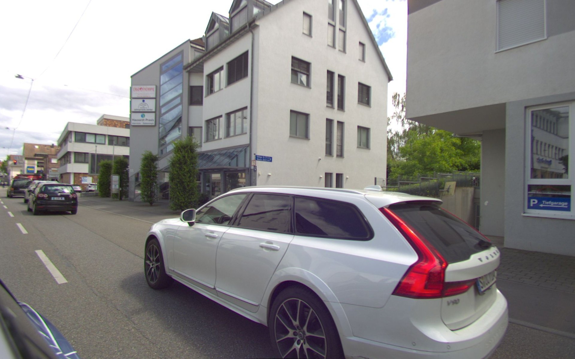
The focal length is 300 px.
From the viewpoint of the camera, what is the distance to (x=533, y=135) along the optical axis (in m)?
7.34

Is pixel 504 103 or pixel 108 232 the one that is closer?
pixel 504 103

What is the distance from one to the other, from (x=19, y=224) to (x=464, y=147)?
4076 centimetres

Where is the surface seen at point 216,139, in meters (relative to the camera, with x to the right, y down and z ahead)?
(-4.60, -2.59, 20.58)

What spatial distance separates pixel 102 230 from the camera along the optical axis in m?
10.0

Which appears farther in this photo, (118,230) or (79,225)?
(79,225)

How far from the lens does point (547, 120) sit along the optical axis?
23.5 feet

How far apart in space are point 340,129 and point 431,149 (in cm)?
1297

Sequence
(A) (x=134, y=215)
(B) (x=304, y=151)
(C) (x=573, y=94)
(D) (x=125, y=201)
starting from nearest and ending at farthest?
1. (C) (x=573, y=94)
2. (A) (x=134, y=215)
3. (B) (x=304, y=151)
4. (D) (x=125, y=201)

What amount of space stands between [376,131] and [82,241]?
69.1 ft

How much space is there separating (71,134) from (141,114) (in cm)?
4136

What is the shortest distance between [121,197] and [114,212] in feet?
36.9

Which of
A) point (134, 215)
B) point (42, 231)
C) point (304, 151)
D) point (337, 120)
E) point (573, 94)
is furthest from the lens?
point (337, 120)

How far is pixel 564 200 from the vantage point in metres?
6.90

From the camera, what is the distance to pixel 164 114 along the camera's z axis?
23883 mm

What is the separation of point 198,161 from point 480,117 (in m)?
12.8

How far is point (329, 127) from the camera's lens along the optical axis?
68.5ft

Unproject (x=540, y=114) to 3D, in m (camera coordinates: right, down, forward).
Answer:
(6.23, -1.50, 7.24)

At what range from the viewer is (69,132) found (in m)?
58.4

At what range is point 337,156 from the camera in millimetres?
20754

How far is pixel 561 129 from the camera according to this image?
697 centimetres

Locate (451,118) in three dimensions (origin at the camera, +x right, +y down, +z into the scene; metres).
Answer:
(5.43, -1.89, 9.63)

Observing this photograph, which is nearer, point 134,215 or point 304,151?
point 134,215
